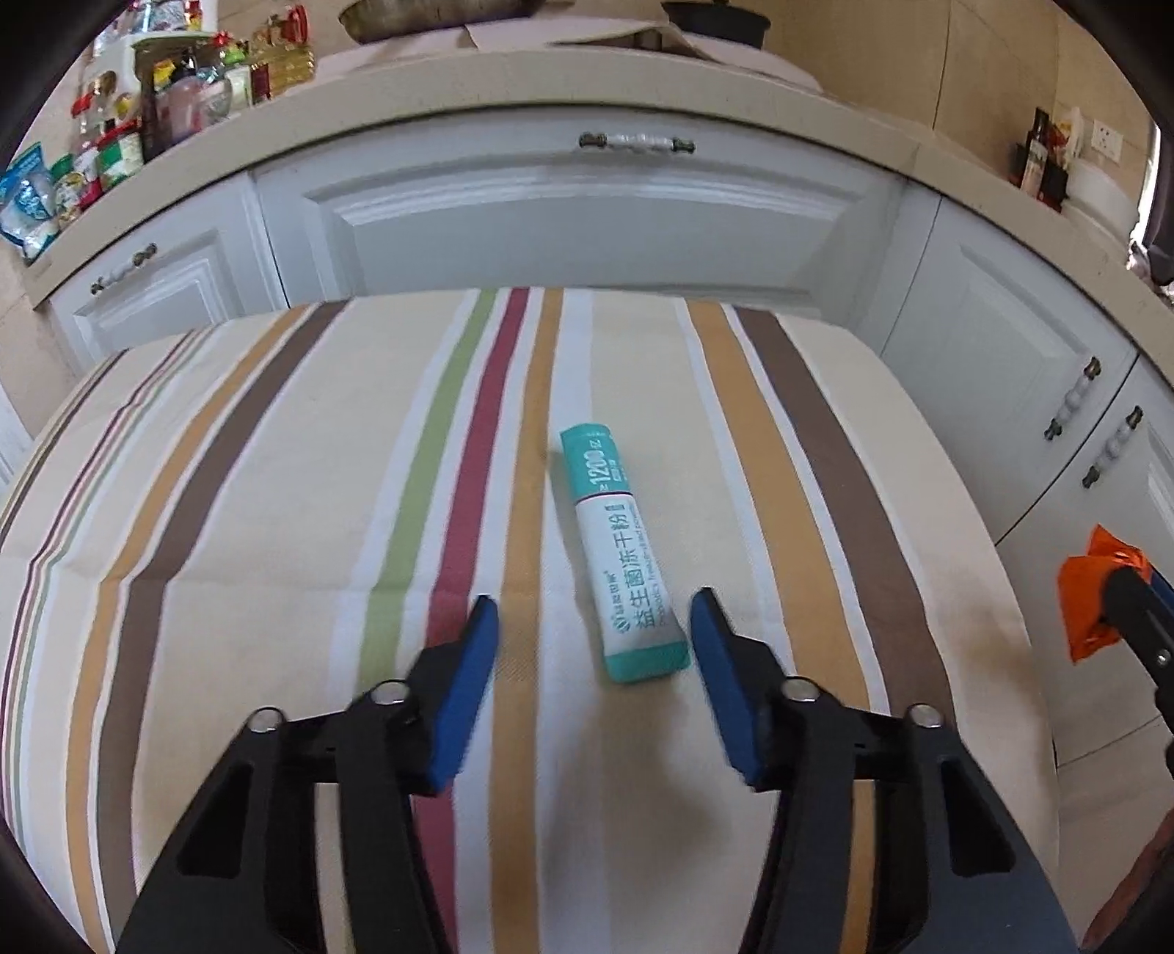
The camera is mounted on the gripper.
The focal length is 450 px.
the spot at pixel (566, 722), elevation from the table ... 0cm.
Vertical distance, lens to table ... 12cm.
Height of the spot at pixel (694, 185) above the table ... 3cm.
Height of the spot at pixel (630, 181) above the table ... 3cm.
